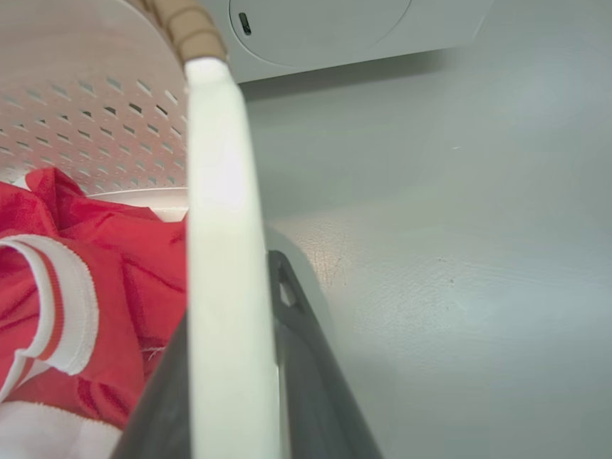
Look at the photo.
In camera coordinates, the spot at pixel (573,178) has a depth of 27.3 cm.
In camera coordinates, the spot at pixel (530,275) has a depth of 26.0 cm.
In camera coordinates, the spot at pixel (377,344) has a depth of 25.7 cm.
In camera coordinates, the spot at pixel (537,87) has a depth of 29.4 cm.
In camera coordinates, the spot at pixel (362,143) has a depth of 30.4 cm.
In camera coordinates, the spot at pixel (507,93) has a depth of 29.7 cm.
